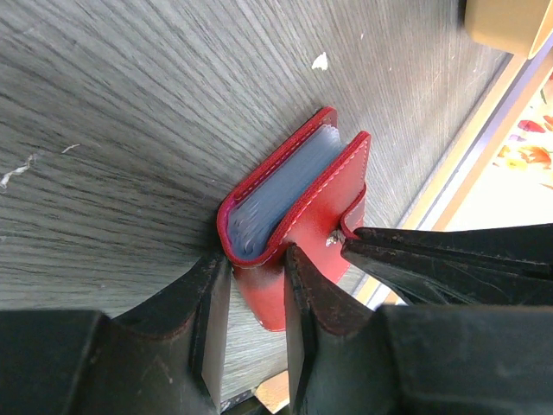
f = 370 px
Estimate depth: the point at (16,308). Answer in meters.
Approximately 0.090 m.

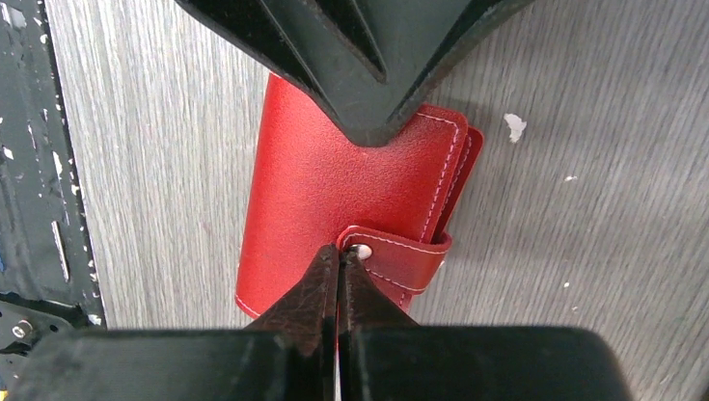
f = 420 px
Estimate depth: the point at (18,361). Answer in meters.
Approximately 0.256 m.

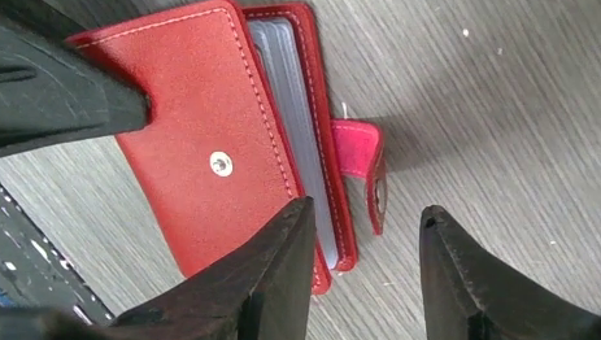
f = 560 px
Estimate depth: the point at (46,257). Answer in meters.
Approximately 0.300 m.

